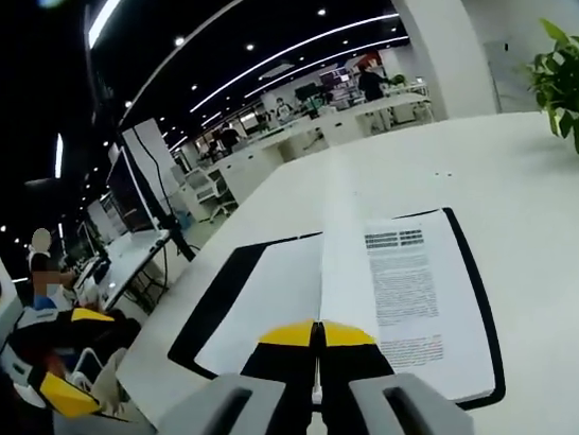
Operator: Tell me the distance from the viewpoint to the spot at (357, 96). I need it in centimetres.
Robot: 406.8 cm
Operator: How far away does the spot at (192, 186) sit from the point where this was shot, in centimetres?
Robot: 326.2 cm
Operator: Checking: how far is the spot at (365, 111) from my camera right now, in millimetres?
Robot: 2032 mm
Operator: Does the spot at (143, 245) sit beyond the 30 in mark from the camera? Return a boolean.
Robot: false
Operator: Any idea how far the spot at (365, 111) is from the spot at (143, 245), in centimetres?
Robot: 223.8 cm
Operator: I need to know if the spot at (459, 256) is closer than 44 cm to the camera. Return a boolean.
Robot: true
